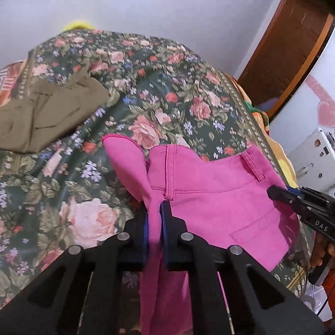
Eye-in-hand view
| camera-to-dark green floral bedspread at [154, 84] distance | 302 millimeters |
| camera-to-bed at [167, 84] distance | 316 millimeters |
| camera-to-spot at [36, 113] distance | 258 millimeters |
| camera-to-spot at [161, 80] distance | 316 millimeters |
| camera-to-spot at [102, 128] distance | 227 millimeters |
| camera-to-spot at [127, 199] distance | 164 millimeters |
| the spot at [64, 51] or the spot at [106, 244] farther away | The spot at [64, 51] |
